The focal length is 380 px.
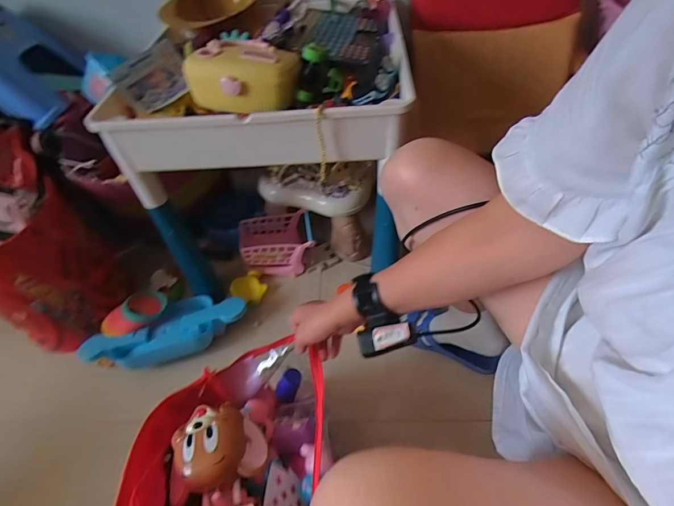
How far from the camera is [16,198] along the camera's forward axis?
0.653 m

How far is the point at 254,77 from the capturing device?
0.613 metres

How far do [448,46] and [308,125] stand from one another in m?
0.454

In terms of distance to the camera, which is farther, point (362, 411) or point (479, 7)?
point (479, 7)

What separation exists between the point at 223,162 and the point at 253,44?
21.9 centimetres

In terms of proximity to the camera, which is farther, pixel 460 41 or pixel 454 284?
pixel 460 41

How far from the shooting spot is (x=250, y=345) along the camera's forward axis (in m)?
0.879

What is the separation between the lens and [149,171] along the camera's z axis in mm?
649

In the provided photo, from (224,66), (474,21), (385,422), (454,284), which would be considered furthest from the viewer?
(474,21)

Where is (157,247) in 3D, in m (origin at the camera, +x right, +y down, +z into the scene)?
(-0.525, -0.016, 1.110)

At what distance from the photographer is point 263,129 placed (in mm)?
574

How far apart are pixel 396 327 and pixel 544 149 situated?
0.844 feet

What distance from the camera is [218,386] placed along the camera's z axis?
1.875ft

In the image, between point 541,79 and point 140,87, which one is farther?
point 541,79

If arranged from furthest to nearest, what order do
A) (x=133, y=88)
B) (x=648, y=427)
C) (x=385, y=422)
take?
(x=385, y=422) → (x=133, y=88) → (x=648, y=427)

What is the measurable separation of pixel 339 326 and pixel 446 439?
0.381 metres

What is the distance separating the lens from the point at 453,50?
0.829 meters

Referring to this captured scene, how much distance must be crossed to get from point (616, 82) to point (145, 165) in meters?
0.643

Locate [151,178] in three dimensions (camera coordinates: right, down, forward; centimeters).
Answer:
(-32.6, -13.0, 66.9)

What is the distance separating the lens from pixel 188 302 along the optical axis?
91.5 cm

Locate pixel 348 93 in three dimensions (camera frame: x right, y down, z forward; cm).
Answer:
(2.1, -28.1, 67.1)

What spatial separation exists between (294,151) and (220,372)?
1.190ft

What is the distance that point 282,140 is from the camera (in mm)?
595
